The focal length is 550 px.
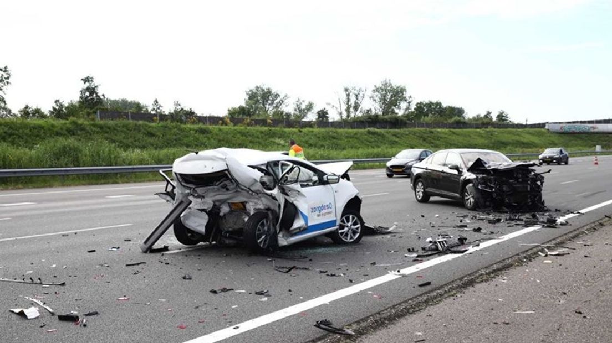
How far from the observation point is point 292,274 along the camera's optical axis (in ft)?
22.3

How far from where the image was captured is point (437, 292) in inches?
233

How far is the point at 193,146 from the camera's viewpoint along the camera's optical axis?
47.9 meters

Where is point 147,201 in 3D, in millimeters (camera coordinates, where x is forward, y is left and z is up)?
(15758, 4495, -842)

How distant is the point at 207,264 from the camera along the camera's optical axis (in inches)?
292

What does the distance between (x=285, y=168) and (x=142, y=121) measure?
1698 inches

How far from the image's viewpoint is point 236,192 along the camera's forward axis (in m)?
7.86

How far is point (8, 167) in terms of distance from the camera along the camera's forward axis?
2286cm

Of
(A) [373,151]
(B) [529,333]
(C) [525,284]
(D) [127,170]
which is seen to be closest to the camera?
(B) [529,333]

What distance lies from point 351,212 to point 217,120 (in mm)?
50907

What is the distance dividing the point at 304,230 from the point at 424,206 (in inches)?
275

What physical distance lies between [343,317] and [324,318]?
0.61ft

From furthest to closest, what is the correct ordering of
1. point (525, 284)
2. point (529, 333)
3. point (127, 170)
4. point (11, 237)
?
1. point (127, 170)
2. point (11, 237)
3. point (525, 284)
4. point (529, 333)

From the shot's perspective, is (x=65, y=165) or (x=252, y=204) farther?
(x=65, y=165)

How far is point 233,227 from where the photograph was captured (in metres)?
8.00

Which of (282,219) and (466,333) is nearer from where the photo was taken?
(466,333)

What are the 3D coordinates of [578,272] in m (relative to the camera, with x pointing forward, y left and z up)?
(6.80, -3.34, -1.24)

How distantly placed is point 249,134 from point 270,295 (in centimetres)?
5083

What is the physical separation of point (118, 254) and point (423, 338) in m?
5.13

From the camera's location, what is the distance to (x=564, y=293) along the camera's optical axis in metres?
5.85

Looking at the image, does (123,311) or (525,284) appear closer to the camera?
(123,311)

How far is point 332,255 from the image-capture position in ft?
26.2

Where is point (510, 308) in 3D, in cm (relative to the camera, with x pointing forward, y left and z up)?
(534, -197, -132)
